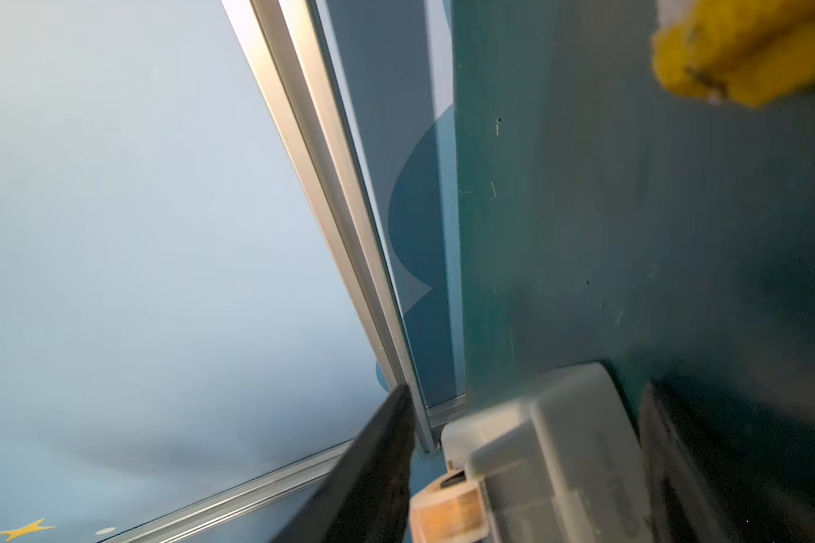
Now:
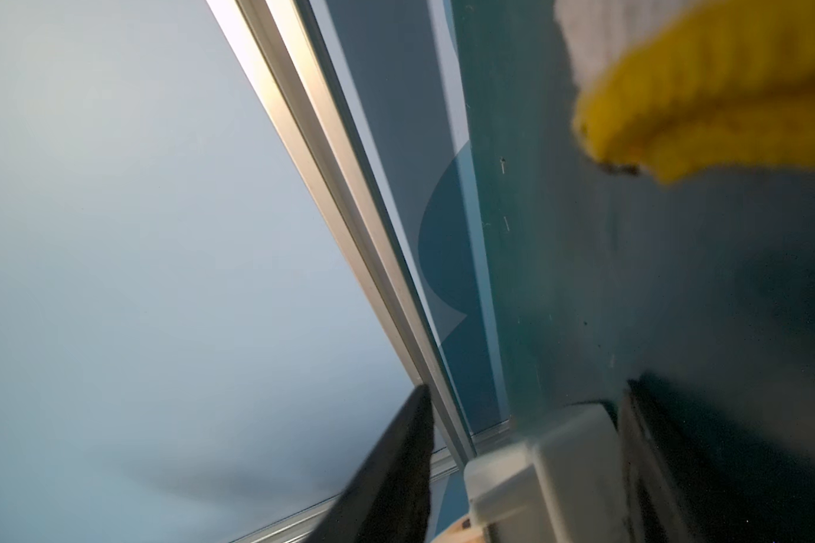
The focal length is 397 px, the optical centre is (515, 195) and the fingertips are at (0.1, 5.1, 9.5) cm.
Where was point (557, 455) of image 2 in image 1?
[554, 413]
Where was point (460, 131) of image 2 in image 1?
[444, 95]
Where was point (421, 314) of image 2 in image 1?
[389, 282]
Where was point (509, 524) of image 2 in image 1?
[506, 477]
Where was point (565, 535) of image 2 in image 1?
[563, 486]
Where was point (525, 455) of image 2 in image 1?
[519, 412]
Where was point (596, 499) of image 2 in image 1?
[595, 452]
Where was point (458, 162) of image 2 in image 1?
[437, 128]
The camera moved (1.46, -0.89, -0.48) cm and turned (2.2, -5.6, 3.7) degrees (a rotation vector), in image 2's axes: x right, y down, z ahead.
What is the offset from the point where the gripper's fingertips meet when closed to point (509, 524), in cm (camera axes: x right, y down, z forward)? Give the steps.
Match in image 1: (506, 477)
Lens distortion: small
Corrected for the turn = (506, 477) rotated by (-2.2, 5.6, -3.7) degrees = (565, 501)
Parallax in x = 565 − 509 = 56 px
Pixels from centre = 565 − 515 = 50 px
Depth = (focal length × move right − pixels from centre × move ahead) ÷ parallax = (397 × 1.46 − 50 × (-0.48)) ÷ 56 = (579.62 − (-24)) ÷ 56 = 603.62 ÷ 56 = 10.8 cm
Right of the camera ≈ -0.2 cm
Down from the camera ≈ 8.4 cm
Offset = (right, down, depth) − fingertips = (-0.2, 8.4, 10.8) − (0.1, 5.1, 9.5) = (-0.3, 3.3, 1.3) cm
Is that point where the fingertips would close? no
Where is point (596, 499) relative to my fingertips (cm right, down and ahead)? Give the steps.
Match in image 1: (595, 452)
Lens distortion: small
Corrected for the turn = (595, 452) rotated by (-2.2, 5.6, -3.7) degrees = (657, 474)
Parallax in x = 657 − 596 = 61 px
Pixels from centre = 657 − 515 = 142 px
Depth = (focal length × move right − pixels from centre × move ahead) ÷ parallax = (397 × 1.46 − 142 × (-0.48)) ÷ 61 = (579.62 − (-68.16)) ÷ 61 = 647.78 ÷ 61 = 10.6 cm
Right of the camera ≈ 2.2 cm
Down from the camera ≈ 7.6 cm
Offset = (right, down, depth) − fingertips = (2.2, 7.6, 10.6) − (0.1, 5.1, 9.5) = (2.1, 2.5, 1.1) cm
Is that point where the fingertips would close? no
